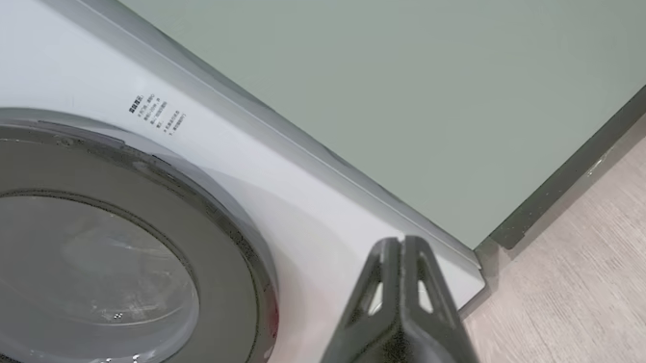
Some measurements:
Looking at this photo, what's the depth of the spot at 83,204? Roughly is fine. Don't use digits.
fifty-eight centimetres
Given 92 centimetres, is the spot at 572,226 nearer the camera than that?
yes
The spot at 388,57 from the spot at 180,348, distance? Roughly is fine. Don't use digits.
forty-nine centimetres
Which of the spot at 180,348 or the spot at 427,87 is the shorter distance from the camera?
the spot at 427,87
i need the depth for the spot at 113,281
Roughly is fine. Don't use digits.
sixty-eight centimetres
